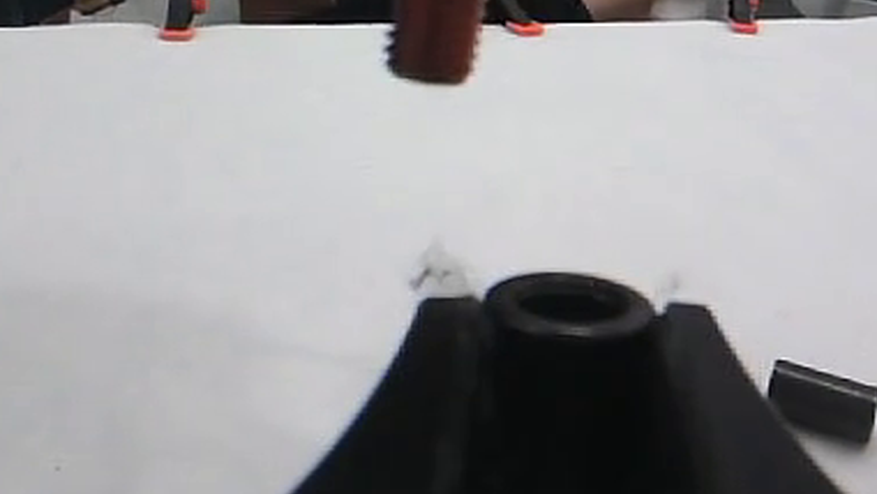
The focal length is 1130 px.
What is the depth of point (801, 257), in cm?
45.8
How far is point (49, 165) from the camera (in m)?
0.47
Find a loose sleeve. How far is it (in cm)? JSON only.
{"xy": [827, 398], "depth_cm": 35.3}
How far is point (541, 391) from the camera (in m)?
0.10
